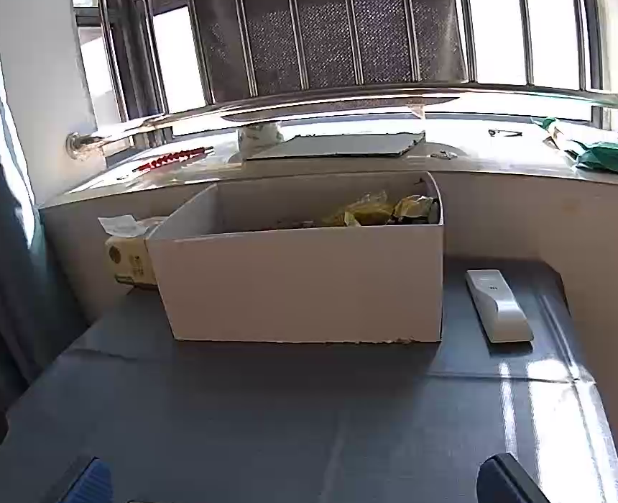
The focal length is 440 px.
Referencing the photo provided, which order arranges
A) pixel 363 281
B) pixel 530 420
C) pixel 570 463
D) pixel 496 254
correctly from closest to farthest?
pixel 570 463 < pixel 530 420 < pixel 363 281 < pixel 496 254

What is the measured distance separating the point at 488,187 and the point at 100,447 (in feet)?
1.743

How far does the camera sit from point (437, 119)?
1.030 metres

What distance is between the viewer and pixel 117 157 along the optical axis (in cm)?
111.1

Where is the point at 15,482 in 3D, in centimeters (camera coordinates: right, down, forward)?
(-25.6, 18.8, 28.1)

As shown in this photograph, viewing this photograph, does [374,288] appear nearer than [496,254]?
Yes

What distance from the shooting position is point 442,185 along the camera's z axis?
1.840ft

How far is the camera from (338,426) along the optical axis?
325 mm

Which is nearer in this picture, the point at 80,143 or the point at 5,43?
the point at 5,43

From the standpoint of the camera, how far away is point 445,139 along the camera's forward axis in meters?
0.762

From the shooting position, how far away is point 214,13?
3.195 ft

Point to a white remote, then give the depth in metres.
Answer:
[498, 306], 0.408 metres

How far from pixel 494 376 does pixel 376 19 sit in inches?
32.61

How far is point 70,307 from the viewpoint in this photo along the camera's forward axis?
0.780 metres

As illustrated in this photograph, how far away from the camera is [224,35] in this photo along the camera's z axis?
99.6 centimetres

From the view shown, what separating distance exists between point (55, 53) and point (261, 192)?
681mm

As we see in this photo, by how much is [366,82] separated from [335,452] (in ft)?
2.815

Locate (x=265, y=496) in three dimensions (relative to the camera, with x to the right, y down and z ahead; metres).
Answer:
(-0.029, 0.165, 0.267)
